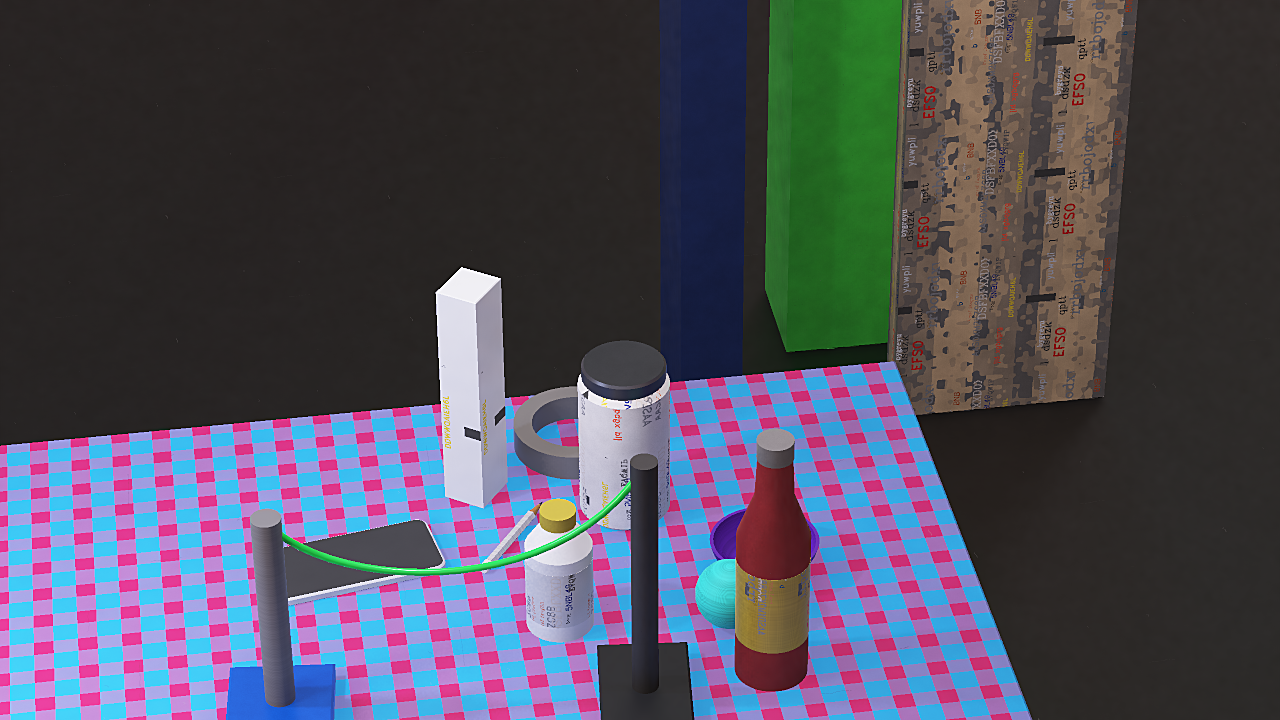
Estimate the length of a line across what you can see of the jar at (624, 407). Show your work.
Actual size ≈ 12.4 cm
Edge pixels: (624, 341), (624, 486)
Size in the image = 486 − 341 = 145 px
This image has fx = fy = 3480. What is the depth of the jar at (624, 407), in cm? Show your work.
Distance = focal length × actual size / size in the image = 3480 × 12.4 / 145 = 297.6 cm
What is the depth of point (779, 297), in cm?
472.9
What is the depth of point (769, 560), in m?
2.755
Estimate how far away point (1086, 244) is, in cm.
448.0
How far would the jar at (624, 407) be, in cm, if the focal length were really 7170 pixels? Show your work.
Distance = focal length × actual size / size in the image = 7170 × 12.4 / 145 = 613.2 cm
